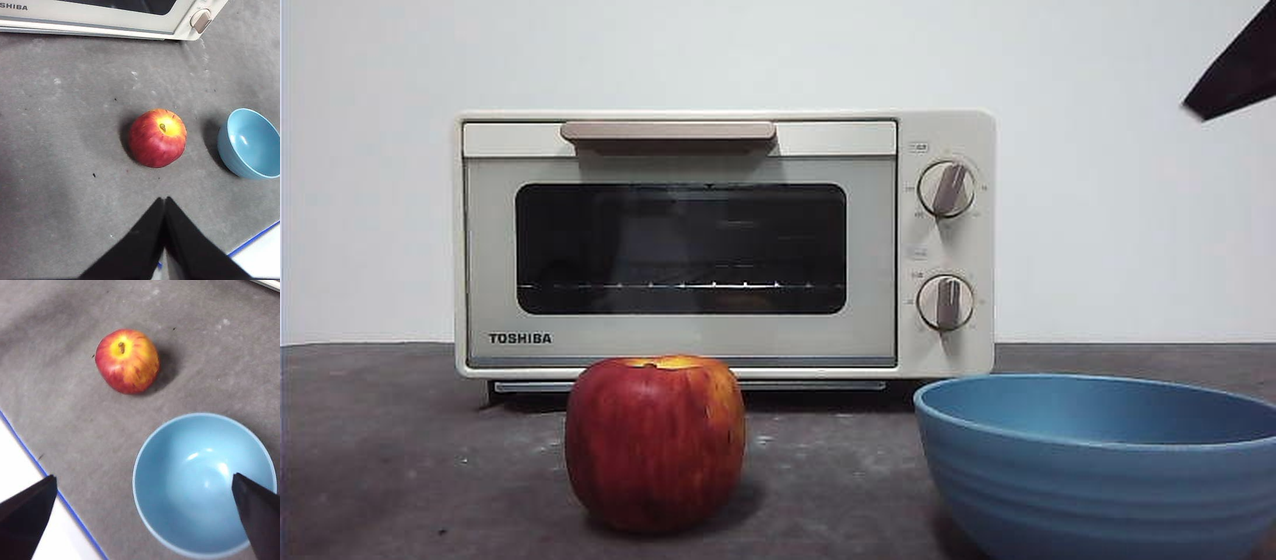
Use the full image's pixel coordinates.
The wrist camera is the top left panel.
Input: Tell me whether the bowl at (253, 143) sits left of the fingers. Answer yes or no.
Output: no
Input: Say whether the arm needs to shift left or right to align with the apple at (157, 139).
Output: left
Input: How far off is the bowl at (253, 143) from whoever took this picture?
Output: approx. 473 millimeters
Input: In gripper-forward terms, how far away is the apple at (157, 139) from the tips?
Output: approx. 192 millimeters
